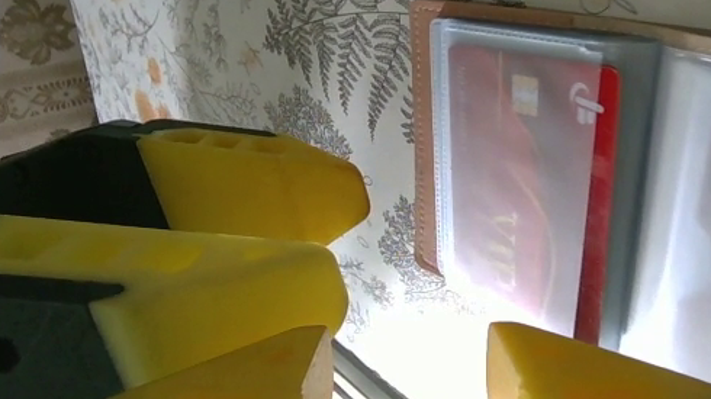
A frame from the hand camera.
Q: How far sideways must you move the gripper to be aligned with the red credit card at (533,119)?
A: Right by 3.5 centimetres
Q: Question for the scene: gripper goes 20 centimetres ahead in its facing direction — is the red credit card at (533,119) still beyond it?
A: No
